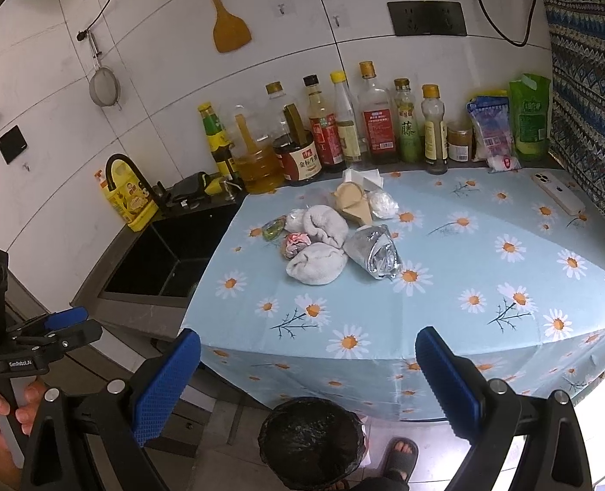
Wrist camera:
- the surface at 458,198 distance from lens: 446 mm
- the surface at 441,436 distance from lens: 749 mm
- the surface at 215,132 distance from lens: 625 mm
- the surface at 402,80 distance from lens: 458 mm
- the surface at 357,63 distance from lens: 492 mm
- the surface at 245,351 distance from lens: 362 mm
